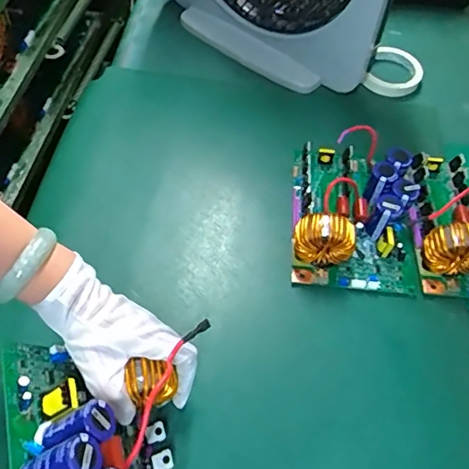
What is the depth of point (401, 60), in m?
0.76
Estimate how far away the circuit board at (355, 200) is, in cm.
58.8
